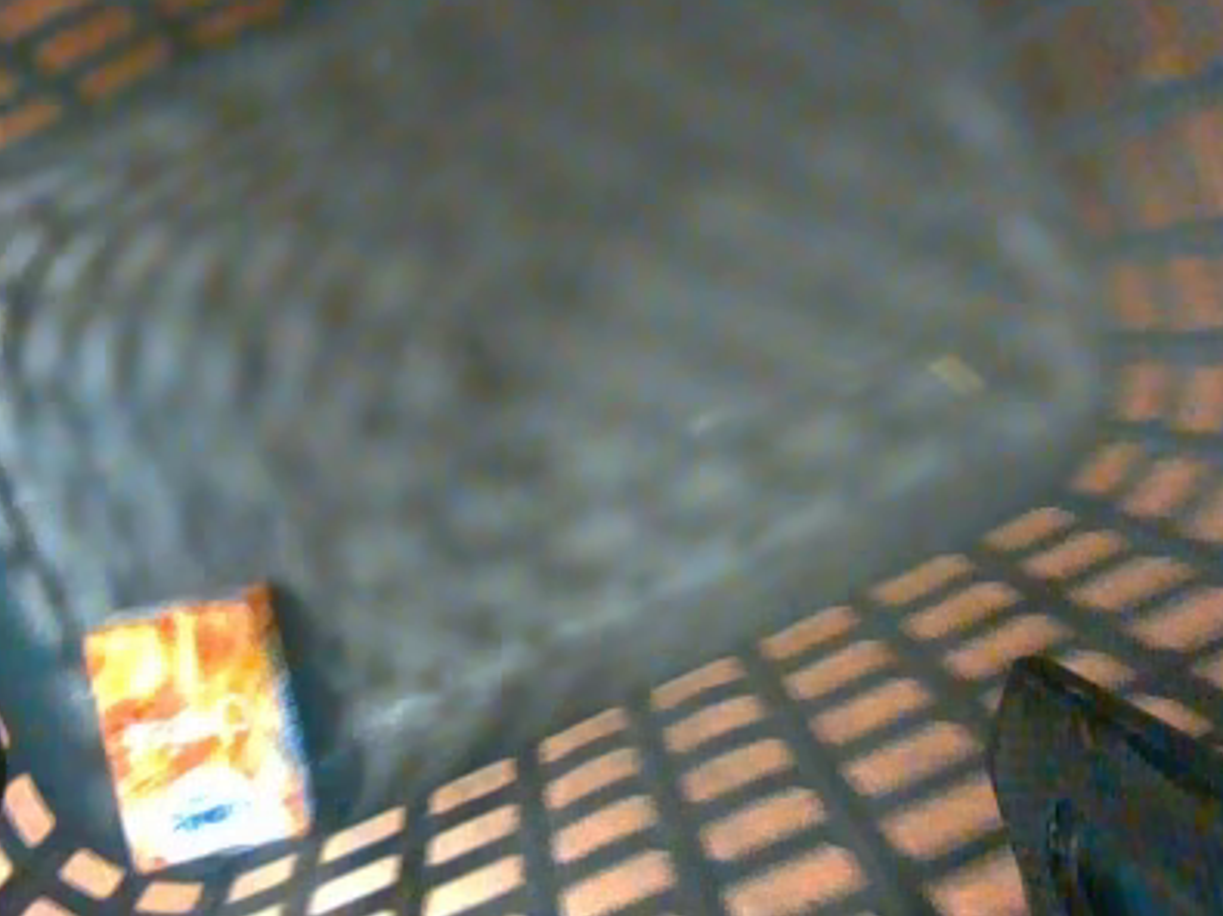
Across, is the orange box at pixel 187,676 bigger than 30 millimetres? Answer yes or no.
Yes
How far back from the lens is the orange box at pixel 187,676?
29.4 centimetres
